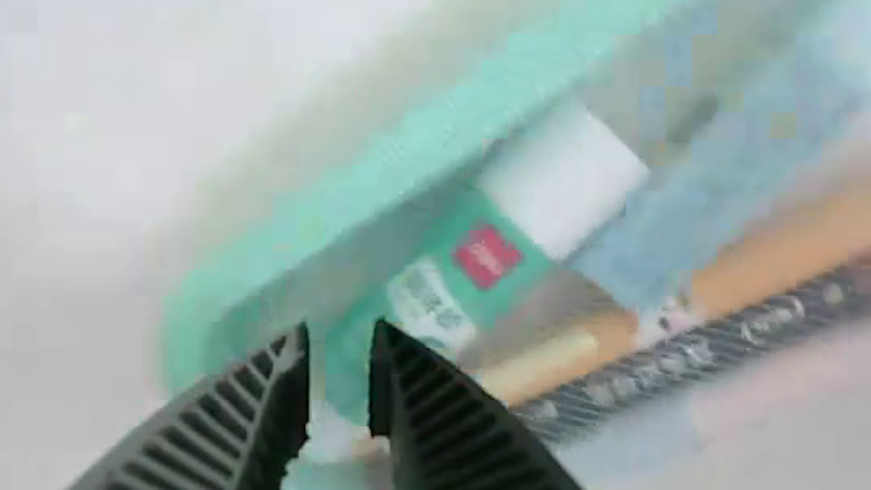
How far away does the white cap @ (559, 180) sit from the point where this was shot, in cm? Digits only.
13.4
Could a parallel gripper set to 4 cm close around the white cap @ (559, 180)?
yep
